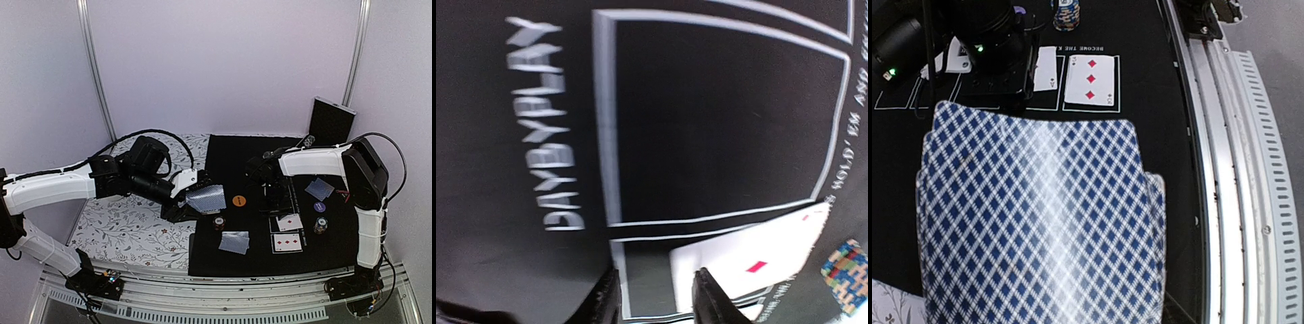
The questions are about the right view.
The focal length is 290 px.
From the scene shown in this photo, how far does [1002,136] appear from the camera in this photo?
71 mm

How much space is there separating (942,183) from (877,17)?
0.15 m

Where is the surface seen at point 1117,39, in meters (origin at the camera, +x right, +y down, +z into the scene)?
(0.046, -0.182, 0.397)

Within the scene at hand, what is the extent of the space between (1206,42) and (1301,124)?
0.638ft

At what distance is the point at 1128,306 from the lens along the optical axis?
0.07m

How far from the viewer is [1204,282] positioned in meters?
0.27

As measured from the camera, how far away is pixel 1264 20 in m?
0.43

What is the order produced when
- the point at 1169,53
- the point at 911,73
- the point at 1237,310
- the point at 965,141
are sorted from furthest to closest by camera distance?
the point at 1169,53, the point at 1237,310, the point at 911,73, the point at 965,141

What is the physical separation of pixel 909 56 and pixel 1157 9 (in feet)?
1.33

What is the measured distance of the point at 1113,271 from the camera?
0.227ft

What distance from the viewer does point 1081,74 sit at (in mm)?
366

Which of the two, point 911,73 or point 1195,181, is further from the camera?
point 1195,181

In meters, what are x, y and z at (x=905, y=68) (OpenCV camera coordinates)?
(-0.125, -0.064, 0.160)

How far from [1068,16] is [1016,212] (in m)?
0.39

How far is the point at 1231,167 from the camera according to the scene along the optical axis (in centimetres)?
31.6

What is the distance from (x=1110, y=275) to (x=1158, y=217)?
2.2 cm

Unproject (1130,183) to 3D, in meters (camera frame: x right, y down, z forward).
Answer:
(0.012, 0.006, 0.080)

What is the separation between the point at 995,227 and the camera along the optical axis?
6.4 centimetres

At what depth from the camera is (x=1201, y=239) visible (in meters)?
0.28

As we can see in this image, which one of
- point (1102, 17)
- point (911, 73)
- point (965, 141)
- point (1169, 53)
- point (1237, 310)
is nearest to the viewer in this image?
point (965, 141)

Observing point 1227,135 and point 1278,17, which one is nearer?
point 1227,135

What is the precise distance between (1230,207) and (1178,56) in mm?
230

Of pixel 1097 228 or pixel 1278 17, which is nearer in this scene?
pixel 1097 228
